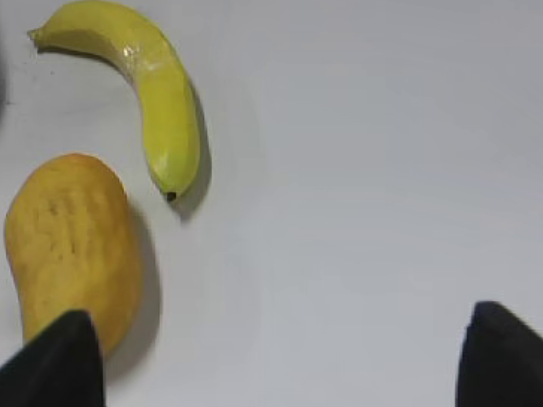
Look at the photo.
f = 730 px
On a round trip from its current spot to the banana and back, does the gripper's outbound leg head left in the camera view? yes
Is the banana in the direction the gripper goes when it moves right in the camera image? no
